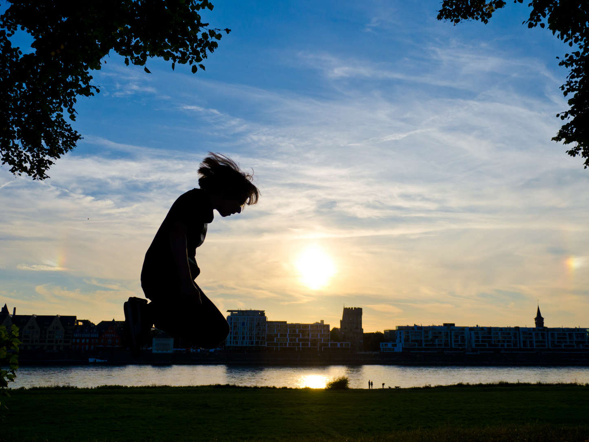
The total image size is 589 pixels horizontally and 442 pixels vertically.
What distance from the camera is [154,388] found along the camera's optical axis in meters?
34.1

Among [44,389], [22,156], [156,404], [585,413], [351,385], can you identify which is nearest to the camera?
[22,156]

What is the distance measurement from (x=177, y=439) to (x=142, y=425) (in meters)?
3.38

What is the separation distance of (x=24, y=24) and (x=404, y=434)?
50.9 feet

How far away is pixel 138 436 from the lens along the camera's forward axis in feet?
51.5

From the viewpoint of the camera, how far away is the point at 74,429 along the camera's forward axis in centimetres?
1676

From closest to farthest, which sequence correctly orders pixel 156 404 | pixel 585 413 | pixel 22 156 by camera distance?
pixel 22 156 < pixel 585 413 < pixel 156 404

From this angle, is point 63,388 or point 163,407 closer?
point 163,407

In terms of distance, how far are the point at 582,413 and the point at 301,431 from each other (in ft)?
41.5

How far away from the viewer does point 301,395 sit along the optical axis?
1085 inches

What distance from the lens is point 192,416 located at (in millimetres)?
20397

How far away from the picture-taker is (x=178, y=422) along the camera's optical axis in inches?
741

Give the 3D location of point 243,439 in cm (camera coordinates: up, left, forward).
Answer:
(-749, 173, 1512)

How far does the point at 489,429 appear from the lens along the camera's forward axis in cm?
1361

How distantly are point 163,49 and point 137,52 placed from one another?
58 centimetres

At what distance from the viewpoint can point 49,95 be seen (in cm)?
1160

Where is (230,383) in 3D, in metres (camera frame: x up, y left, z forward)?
(-23.32, 9.21, 63.45)

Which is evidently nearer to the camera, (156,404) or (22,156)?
(22,156)

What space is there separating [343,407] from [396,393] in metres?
7.20

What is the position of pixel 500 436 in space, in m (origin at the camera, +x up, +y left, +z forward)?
(-6.06, -5.79, 12.45)

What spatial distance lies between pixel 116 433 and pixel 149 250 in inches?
625

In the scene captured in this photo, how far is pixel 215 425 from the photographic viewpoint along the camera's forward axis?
60.4 feet

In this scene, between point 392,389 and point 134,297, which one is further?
point 392,389
